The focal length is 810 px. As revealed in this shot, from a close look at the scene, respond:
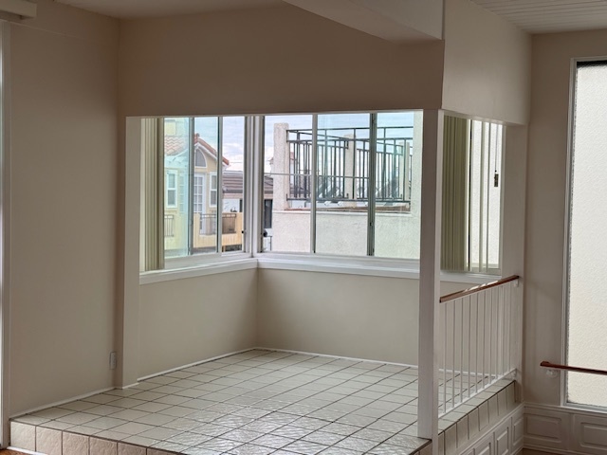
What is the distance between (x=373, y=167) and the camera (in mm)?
6320

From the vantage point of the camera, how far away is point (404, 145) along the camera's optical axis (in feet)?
20.3

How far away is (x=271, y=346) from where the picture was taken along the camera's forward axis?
21.9 feet

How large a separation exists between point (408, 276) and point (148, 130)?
2.17 m

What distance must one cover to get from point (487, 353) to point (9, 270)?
3.05 meters

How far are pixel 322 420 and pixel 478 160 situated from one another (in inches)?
90.2

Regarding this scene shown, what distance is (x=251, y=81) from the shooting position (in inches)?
190

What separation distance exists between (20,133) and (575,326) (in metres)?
3.73

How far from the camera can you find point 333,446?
164 inches

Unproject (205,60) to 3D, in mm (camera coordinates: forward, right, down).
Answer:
(4992, -604, -1030)

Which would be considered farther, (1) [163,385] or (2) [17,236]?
(1) [163,385]

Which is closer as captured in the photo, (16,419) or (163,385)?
(16,419)

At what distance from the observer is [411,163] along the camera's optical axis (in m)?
6.16

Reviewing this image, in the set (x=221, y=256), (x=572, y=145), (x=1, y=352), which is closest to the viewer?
(x=1, y=352)

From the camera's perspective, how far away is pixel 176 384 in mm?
5441

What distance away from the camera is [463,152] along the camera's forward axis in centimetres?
585

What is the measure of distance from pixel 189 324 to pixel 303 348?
3.39ft

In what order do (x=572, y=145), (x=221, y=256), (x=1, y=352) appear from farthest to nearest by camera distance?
(x=221, y=256) > (x=572, y=145) > (x=1, y=352)

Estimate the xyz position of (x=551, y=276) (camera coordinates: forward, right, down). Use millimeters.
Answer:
(5484, 1677, 330)

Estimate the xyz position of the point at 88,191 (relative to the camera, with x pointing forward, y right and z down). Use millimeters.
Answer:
(5004, -1325, -219)

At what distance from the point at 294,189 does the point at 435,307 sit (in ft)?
8.57

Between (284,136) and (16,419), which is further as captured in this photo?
(284,136)

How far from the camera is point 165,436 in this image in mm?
4293
